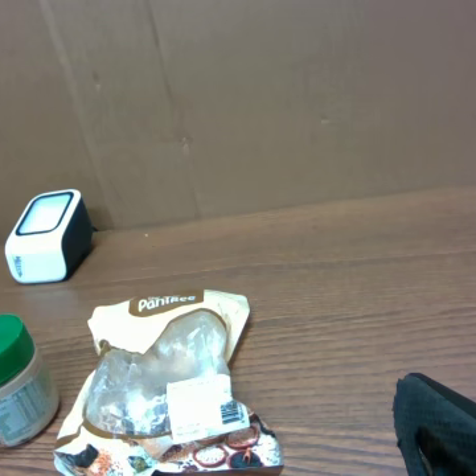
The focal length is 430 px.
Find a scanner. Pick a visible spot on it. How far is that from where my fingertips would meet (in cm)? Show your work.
Where the fingertips would meet: at (189, 393), depth ≈ 9.5 cm
Scanner: at (48, 238), depth ≈ 56.2 cm
Forward = object depth − fingertip depth = 56.2 − 9.5 = 46.7 cm
Right of the fingertips ≈ -18.6 cm
Down from the fingertips ≈ -3.2 cm
Distance = √(forward² + right² + down²) = √(46.7² + (-18.6)² + (-3.2)²) = 50.4 cm
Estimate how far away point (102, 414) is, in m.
0.28
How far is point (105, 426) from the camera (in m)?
0.28
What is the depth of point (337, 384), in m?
0.32
